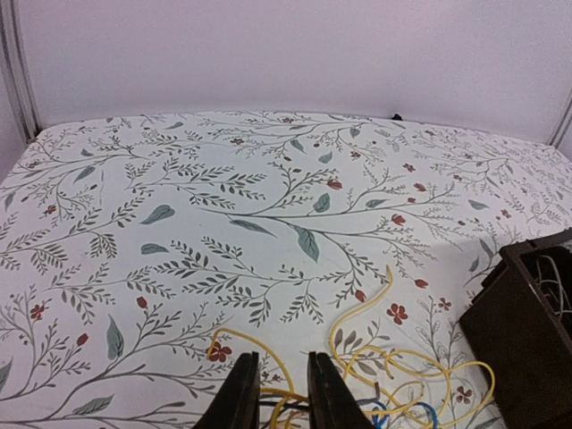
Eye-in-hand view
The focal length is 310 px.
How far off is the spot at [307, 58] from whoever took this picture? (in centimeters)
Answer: 41.2 cm.
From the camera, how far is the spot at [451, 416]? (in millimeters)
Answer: 144 mm.
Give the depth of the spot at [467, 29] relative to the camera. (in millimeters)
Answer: 397 mm.
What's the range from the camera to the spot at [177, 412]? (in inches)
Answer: 5.4 in.
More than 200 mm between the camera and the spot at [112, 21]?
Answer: Yes.
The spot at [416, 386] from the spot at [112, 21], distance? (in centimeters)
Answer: 51.2 cm.
